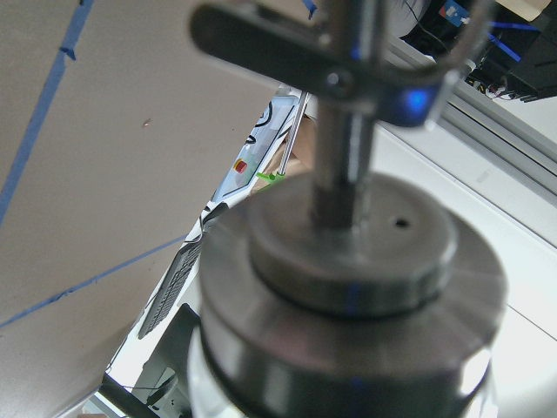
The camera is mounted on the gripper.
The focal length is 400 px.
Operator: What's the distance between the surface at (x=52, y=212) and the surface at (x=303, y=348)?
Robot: About 29.7 cm.
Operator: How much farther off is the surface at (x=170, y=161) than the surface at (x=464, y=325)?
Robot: The surface at (x=170, y=161) sits 34.5 cm further back.
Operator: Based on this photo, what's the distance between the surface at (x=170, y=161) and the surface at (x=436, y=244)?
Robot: Around 38.0 cm.
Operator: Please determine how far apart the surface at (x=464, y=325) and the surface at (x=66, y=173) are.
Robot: Best guess: 30.0 cm.
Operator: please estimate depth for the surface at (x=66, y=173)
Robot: Maybe 31.0 cm.
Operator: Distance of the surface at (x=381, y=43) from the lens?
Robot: About 9.6 cm from the camera.
